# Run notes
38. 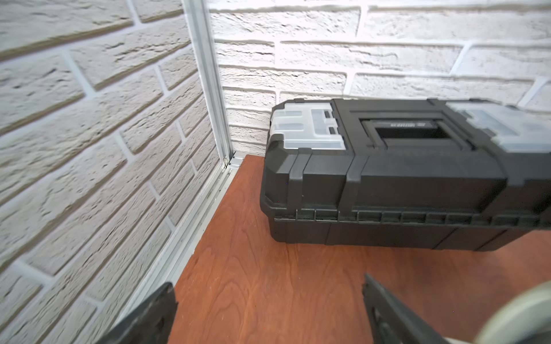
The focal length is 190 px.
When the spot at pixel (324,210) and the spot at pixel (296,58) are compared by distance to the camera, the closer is the spot at pixel (324,210).
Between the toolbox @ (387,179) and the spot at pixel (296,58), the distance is 295 mm.
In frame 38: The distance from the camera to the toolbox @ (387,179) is 233 mm.
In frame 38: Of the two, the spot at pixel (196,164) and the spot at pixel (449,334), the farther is the spot at pixel (196,164).
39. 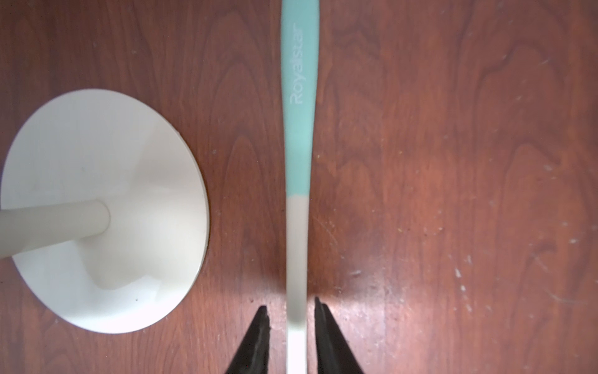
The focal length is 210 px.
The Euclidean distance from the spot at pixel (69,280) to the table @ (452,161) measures 243 mm.
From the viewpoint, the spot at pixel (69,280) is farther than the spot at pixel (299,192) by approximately 27 mm.
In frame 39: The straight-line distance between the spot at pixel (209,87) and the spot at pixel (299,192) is 78 mm.
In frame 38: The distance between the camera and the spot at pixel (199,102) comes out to 417 mm.
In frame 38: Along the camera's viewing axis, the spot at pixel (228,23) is 388 mm out.
